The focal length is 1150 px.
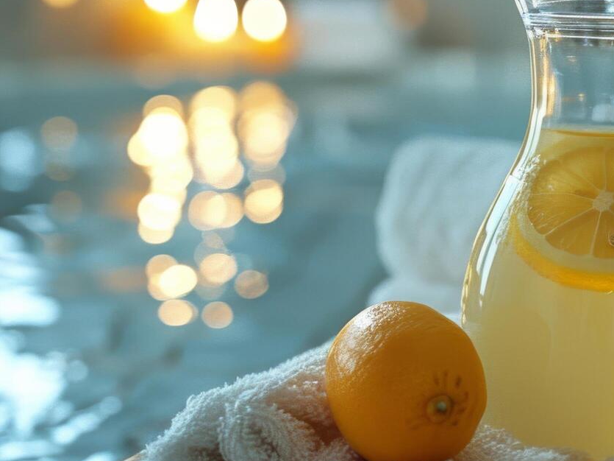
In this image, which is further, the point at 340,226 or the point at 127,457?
the point at 340,226

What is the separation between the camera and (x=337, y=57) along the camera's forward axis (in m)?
4.51

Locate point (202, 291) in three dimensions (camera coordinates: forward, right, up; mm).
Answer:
(1066, -96, -56)

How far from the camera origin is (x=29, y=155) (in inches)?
81.8

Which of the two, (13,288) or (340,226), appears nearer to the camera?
(13,288)

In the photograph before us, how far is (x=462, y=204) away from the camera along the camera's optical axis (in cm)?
79

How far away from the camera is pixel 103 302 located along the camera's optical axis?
3.32ft

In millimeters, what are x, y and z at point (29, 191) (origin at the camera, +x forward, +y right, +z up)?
(1683, -400, 56)

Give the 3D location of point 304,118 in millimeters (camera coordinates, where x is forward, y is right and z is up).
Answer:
(2620, -6, 255)

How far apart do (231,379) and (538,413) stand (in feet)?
1.07

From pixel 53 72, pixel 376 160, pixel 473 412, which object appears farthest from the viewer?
pixel 53 72

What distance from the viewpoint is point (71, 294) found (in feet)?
3.41

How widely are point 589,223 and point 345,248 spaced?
83cm

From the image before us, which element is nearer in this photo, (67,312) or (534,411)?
(534,411)

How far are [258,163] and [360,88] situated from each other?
1933 millimetres

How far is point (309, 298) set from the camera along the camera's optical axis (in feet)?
3.43

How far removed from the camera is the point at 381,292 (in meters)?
0.83

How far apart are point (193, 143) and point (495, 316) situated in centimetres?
166

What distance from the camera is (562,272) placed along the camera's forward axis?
0.47 metres

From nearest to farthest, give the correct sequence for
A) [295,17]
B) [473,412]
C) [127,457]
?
[473,412], [127,457], [295,17]

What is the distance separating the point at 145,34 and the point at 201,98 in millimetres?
1109

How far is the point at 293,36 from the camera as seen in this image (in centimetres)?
465

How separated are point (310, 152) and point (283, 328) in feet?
3.93
